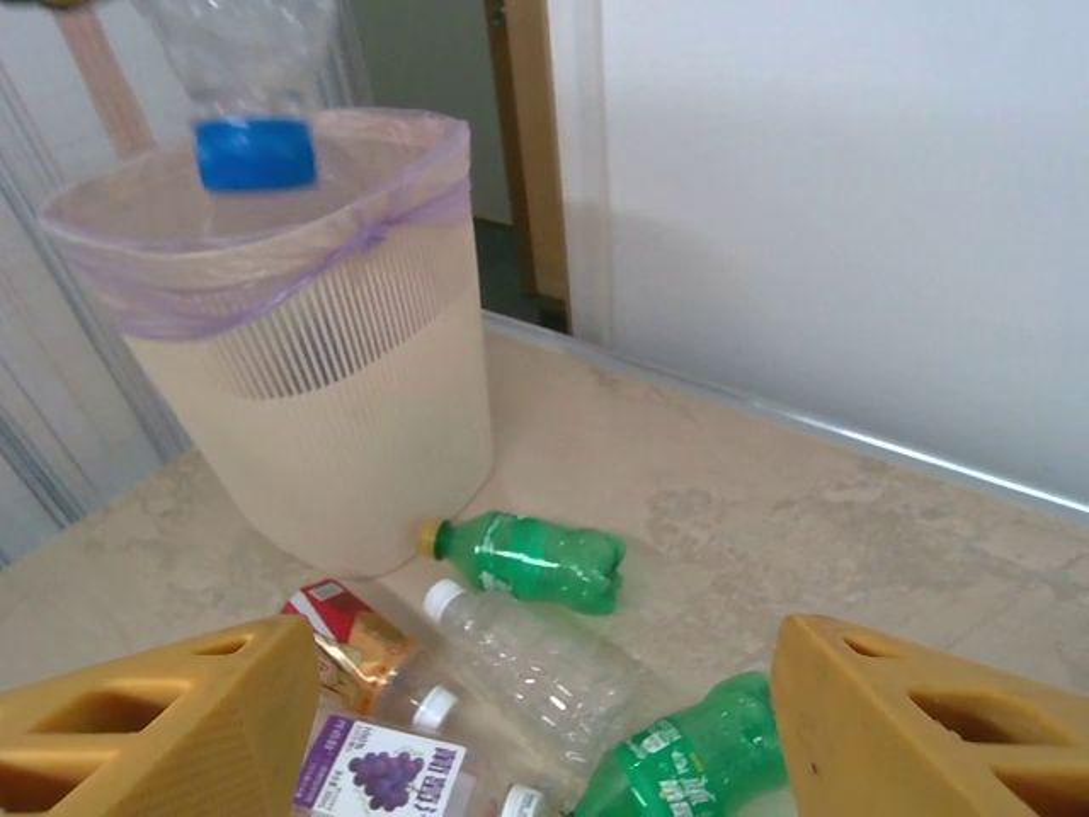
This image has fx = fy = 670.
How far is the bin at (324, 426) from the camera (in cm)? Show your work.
True size ≈ 24.3 cm
Edges: (137, 359), (482, 332)
Size in pixels = √((482 − 137)² + (359 − 332)²) = 346 px
Depth = focal length × true size ÷ size in pixels = 670 × 24.3 ÷ 346 = 47.1 cm
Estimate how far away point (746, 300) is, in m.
0.712
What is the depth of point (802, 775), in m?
0.085
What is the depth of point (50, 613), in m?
0.555
